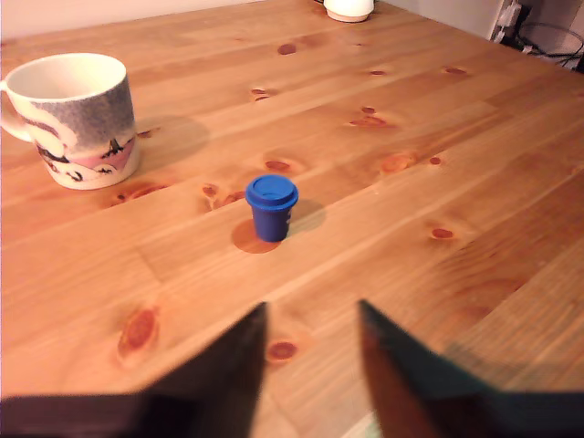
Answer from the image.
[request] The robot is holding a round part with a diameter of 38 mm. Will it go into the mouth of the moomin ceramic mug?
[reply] Yep
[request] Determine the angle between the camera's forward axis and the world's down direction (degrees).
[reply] 48
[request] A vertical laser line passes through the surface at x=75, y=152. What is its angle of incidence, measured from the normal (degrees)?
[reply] 87
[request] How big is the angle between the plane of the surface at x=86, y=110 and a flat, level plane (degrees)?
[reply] 85
